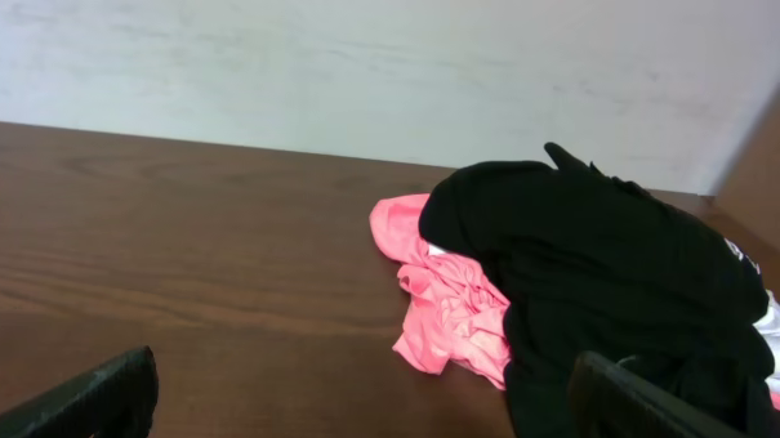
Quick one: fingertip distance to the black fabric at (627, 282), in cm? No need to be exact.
From the end effector fingertips to the black fabric at (627, 282) it is 26 centimetres.
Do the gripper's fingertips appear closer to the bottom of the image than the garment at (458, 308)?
Yes.
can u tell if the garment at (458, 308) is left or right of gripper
Measured against the claw, the garment at (458, 308) lies right.
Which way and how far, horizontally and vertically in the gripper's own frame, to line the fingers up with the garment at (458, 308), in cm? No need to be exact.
To center the garment at (458, 308) on the tool axis, the gripper moves 7 centimetres right and 12 centimetres down.
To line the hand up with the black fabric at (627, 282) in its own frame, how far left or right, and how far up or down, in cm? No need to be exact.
To center the black fabric at (627, 282) on the tool axis, the gripper moves 18 centimetres right and 8 centimetres down.
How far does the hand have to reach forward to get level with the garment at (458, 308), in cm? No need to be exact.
Projected onto the approach axis, the distance from the fingertips to the garment at (458, 308) comes to 20 centimetres.
